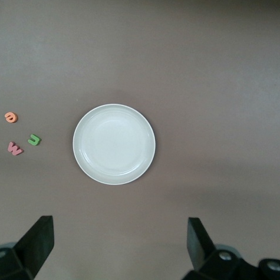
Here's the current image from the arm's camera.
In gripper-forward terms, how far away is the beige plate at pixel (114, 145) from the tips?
408 millimeters.
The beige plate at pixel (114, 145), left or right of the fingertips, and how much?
Left 44 millimeters.
